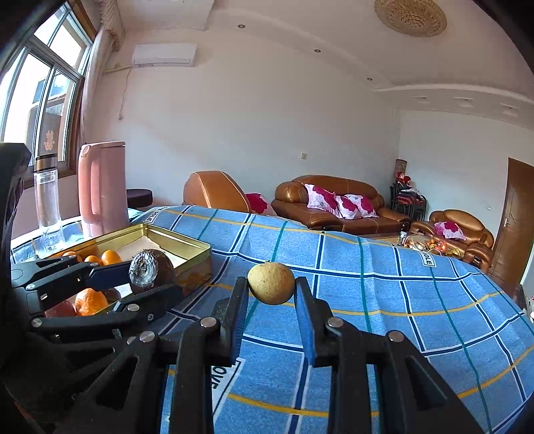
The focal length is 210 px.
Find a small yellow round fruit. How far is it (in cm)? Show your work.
Pixel: (271, 280)
Endpoints: (250, 289), (294, 276)
Size in the image = √((294 - 250)² + (289 - 276)²) = 46 px
Physical size ≈ 2.5 cm
Distance = focal length · physical size / size in the image = 210 · 2.5 / 46 = 11.4 cm
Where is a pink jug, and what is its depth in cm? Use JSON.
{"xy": [100, 162], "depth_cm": 30.6}
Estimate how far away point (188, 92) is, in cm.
193.7
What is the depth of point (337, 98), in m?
2.729
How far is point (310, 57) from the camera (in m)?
2.300
